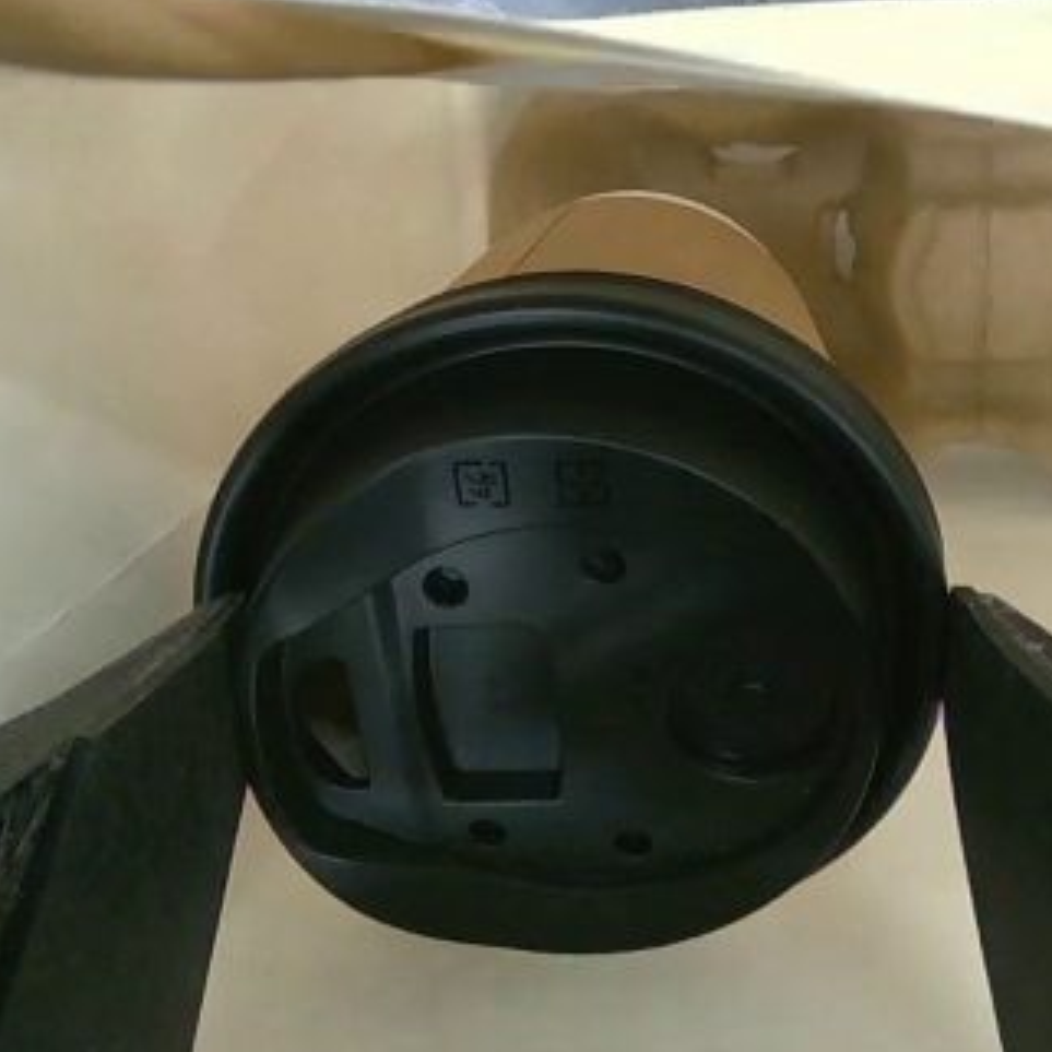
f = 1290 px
In the real world, how wide is the takeout coffee? Answer in m.
approx. 0.075 m

Give me the depth of the takeout coffee. Answer in m.
approx. 0.130 m

